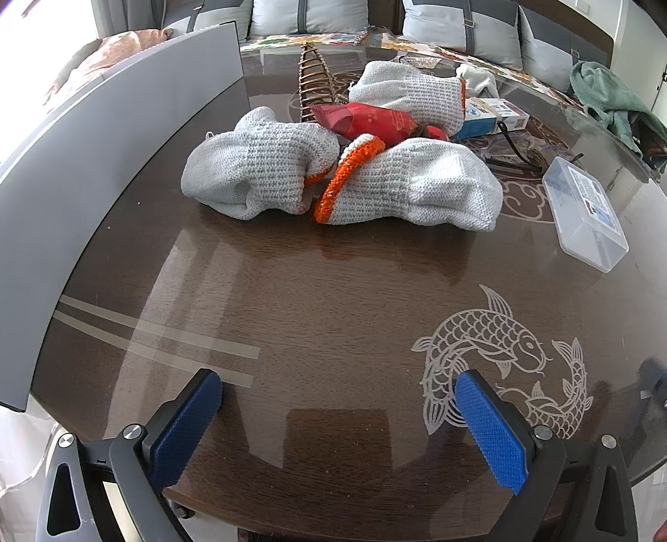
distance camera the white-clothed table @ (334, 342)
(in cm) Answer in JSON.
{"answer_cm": null}
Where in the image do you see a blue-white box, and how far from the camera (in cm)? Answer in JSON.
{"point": [488, 116], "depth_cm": 21.2}
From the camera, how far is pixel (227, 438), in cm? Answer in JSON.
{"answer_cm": 9.7}
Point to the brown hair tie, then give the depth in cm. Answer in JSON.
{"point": null, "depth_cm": null}
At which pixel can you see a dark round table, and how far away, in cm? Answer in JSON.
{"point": [325, 304], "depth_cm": 13.1}
